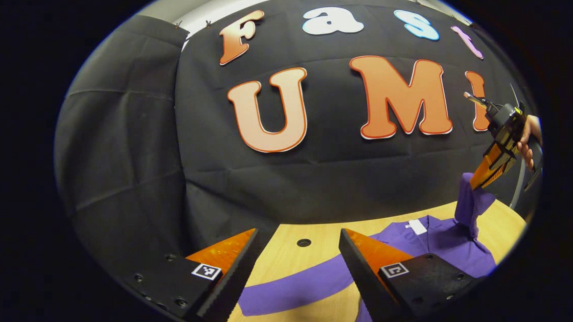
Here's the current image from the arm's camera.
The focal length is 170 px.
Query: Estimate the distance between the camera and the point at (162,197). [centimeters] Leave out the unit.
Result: 57.1
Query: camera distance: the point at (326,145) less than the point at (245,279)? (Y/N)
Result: N.
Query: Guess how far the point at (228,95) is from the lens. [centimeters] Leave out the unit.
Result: 60.3
